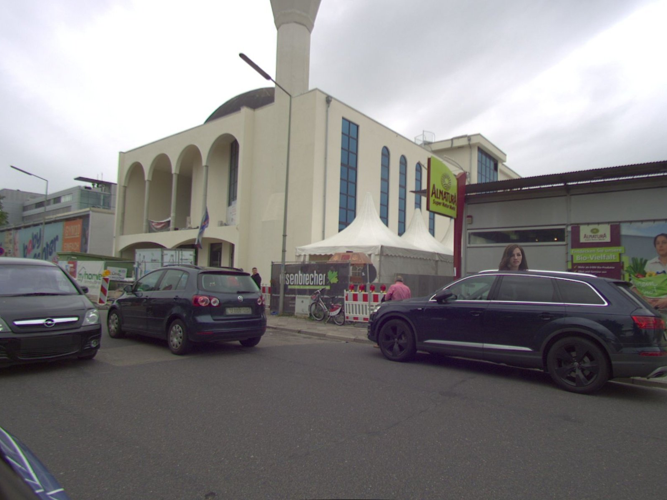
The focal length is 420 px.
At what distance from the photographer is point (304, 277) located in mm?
15233

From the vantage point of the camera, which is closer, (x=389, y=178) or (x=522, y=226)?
(x=522, y=226)

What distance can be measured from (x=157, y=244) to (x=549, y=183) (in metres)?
28.4

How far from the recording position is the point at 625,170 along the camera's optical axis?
12.3 meters

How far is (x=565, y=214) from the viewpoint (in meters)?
14.2

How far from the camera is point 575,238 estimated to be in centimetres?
1388

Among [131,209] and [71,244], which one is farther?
[71,244]

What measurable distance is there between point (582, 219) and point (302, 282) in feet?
32.8

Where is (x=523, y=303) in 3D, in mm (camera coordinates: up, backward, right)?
(-795, -6169, 2877)

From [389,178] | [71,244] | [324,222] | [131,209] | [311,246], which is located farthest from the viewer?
[71,244]

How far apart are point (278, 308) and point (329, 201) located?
16.9 meters

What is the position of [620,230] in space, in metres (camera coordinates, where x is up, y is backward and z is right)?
(0.61, -13.07, 9.28)

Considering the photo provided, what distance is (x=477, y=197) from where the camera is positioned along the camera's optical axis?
1623cm

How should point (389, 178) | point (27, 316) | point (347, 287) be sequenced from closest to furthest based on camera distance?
1. point (27, 316)
2. point (347, 287)
3. point (389, 178)

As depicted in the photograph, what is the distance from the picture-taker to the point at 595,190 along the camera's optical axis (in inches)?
538

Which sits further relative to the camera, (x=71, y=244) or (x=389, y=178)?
(x=71, y=244)

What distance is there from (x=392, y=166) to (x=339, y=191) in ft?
21.2

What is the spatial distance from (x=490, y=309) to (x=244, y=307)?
13.5ft

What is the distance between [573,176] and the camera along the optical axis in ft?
43.9

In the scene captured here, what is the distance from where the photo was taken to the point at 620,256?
42.8 feet

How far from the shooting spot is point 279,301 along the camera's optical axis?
25.9 feet

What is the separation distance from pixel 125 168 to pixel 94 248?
902 cm

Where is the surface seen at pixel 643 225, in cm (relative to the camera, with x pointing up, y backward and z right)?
(76, -1268, 974)
